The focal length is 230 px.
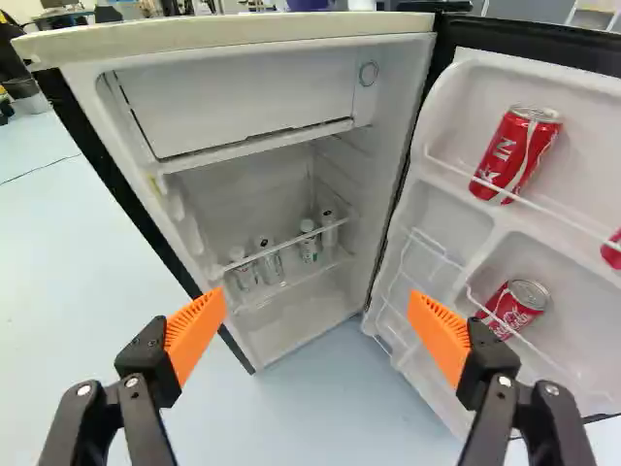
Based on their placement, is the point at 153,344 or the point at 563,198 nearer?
the point at 153,344

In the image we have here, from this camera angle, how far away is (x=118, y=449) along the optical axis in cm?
56.2

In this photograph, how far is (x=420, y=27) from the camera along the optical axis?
0.304 m

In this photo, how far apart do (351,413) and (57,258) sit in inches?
54.55

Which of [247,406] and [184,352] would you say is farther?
[247,406]

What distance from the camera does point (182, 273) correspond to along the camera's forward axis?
1.180 feet

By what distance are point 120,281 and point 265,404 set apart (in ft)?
2.551

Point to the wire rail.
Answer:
(522, 201)

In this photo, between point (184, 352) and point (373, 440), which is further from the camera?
point (373, 440)

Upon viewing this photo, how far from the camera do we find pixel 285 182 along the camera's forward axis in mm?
778

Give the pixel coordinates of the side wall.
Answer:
[387, 125]

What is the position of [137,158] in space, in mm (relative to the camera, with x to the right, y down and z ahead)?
(-209, -96, 265)

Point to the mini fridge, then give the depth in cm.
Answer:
(233, 36), 21.8 cm

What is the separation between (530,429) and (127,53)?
36.2cm

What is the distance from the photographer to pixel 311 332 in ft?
2.555

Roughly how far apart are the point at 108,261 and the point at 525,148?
1396mm

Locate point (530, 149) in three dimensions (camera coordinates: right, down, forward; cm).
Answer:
(22.4, -9.9, 24.1)

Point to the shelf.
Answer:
(283, 252)

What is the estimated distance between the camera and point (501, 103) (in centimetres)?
28.7

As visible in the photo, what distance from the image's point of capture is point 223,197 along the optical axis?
68.5cm

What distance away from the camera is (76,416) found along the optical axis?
86mm
